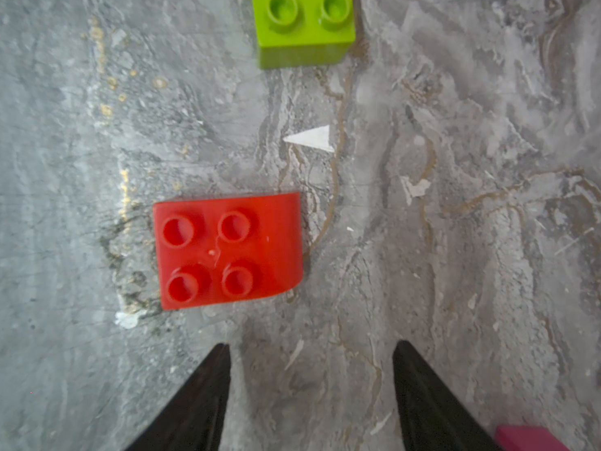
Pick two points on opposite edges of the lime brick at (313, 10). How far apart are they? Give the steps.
Actual span ≈ 3.2 cm
Opposite edges: (254, 15), (353, 7)
Apparent span = √((353 - 254)² + (15 - 7)²) = 99 px
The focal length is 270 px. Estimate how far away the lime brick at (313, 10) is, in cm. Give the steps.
Distance from the camera = focal length × actual span / apparent span = 270 × 3.2 / 99 = 8.7 cm
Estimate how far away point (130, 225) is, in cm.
10.1
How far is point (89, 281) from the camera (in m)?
0.100
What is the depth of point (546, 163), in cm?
13.4
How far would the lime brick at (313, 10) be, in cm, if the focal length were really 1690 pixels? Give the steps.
Distance from the camera = focal length × actual span / apparent span = 1690 × 3.2 / 99 = 54.6 cm
